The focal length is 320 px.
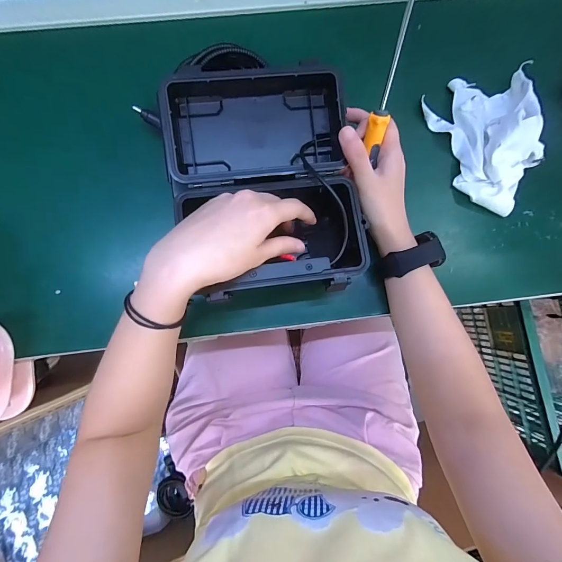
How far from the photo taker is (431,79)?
16.27 inches

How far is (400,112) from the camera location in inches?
16.42

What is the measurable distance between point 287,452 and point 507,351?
67.4cm

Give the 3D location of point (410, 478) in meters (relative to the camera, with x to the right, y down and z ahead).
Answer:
(0.180, 0.274, 0.444)

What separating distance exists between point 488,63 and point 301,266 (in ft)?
1.273

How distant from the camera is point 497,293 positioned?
41.3cm

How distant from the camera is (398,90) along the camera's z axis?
0.415m

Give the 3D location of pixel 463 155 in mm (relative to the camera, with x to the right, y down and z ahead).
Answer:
(222, -153, 388)

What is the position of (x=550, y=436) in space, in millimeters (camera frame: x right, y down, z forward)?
(571, 330, 677)

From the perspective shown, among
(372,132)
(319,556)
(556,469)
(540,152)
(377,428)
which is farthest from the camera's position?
(556,469)

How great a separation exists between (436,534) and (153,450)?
0.258 m

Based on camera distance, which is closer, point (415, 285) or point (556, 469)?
point (415, 285)

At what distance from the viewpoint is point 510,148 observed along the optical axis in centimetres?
36.4

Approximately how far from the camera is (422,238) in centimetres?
34.9

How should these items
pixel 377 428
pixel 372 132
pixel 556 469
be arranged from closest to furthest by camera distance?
pixel 372 132, pixel 377 428, pixel 556 469

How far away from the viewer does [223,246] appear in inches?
9.75

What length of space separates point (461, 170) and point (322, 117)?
18.8 cm

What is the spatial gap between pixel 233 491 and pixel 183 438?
13.4cm

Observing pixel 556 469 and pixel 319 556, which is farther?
pixel 556 469

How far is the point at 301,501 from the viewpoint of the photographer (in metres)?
0.265

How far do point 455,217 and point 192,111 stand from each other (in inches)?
13.19

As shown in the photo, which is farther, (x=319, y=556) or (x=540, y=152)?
(x=540, y=152)

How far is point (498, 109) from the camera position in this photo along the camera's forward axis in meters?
0.397
